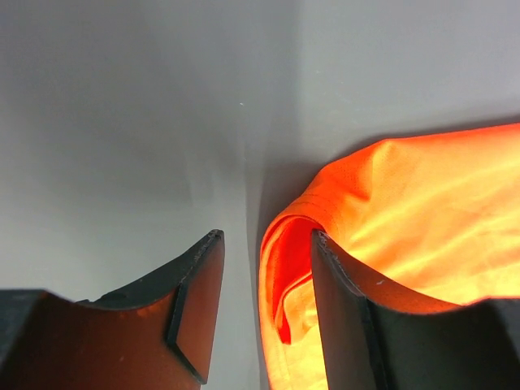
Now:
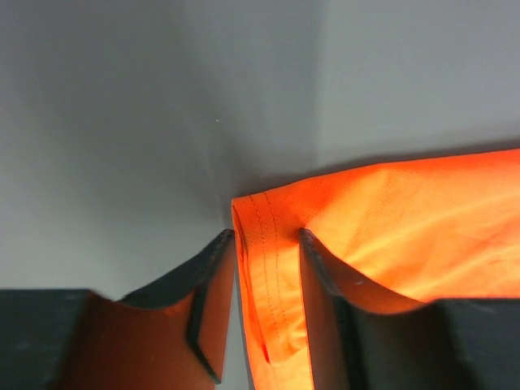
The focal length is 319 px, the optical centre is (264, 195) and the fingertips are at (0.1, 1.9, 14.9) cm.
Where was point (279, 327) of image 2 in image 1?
[299, 309]
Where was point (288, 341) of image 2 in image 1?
[302, 320]
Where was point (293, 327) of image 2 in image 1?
[306, 304]
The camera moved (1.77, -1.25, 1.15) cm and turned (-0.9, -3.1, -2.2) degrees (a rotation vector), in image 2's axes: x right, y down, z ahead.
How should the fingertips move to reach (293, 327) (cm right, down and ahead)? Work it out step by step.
Match in image 1: (306, 304)
Lens distortion: small
With the camera's turn undone = (306, 304) rotated by (0.9, 3.1, 2.2) degrees = (319, 301)
Shift in x = 319 - 293 = 26 px
Pixels from centre = 319 - 264 = 55 px
Depth = (focal length * move right - pixels from centre * move ahead) / shift = (319 * 1.77 - 55 * 1.15) / 26 = (564.63 - 63.25) / 26 = 501.38 / 26 = 19.3 cm
Right of the camera = (x - centre x) * depth / focal length = (293 - 264) * 19.3 / 319 = 1.8 cm
Down from the camera = (y - centre y) * depth / focal length = (327 - 195) * 19.3 / 319 = 8.0 cm
Offset = (right, down, depth) - fingertips = (1.8, 8.0, 19.3) - (0.1, 1.9, 14.9) = (1.7, 6.1, 4.4) cm
Between the fingers? no
